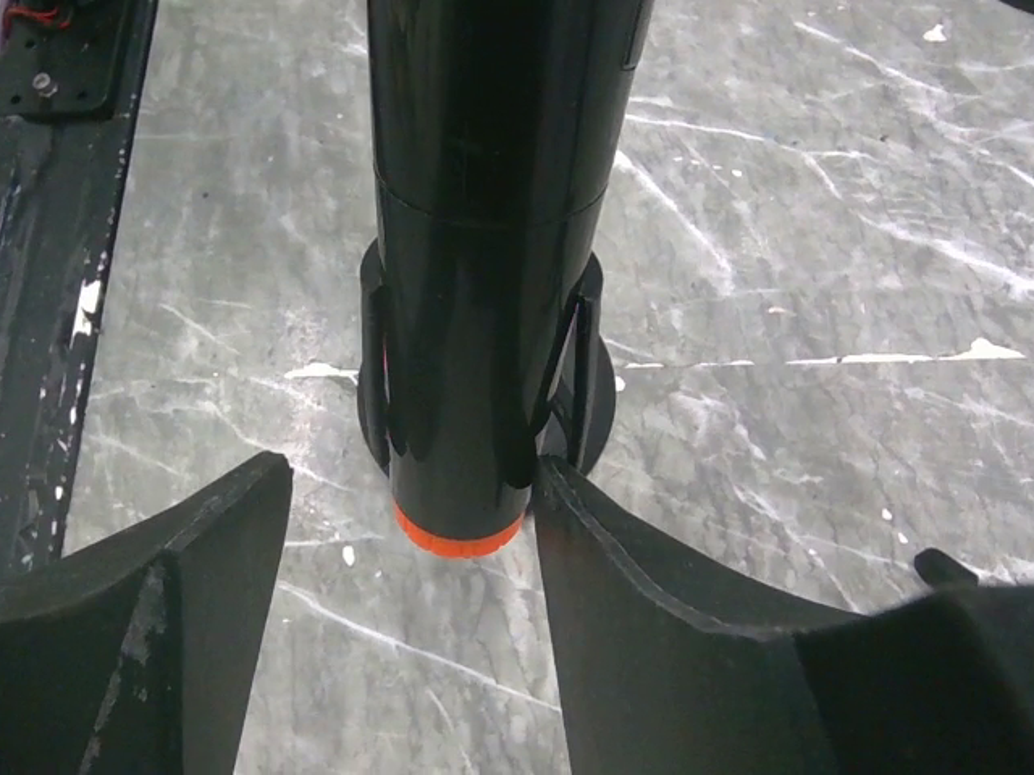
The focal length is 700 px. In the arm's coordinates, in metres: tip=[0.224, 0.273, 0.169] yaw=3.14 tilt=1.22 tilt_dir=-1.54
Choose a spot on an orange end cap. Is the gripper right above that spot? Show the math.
Orange end cap: pixel (459, 548)
Spot straight below the gripper: (406, 476)
Offset right in the picture ≈ 0.010 m
Offset up in the picture ≈ -0.013 m
Picture right, in the arm's axes = (cos(yaw), sin(yaw)) = (cos(3.14), sin(3.14)) = (-1.000, 0.002)
Picture up, in the arm's axes = (-sin(yaw), cos(yaw)) = (-0.002, -1.000)
Move = offset right × picture right + offset up × picture up = 0.010 × (-1.000, 0.002) + (-0.013) × (-0.002, -1.000) = (-0.010, 0.013) m
New position = tip + move = (0.224, 0.273) + (-0.010, 0.013) = (0.214, 0.286) m
Distance to move = √((-0.010)² + 0.013²) = 0.016 m
Lined up (within 0.02 m)? 0.016 < 0.02, so yes
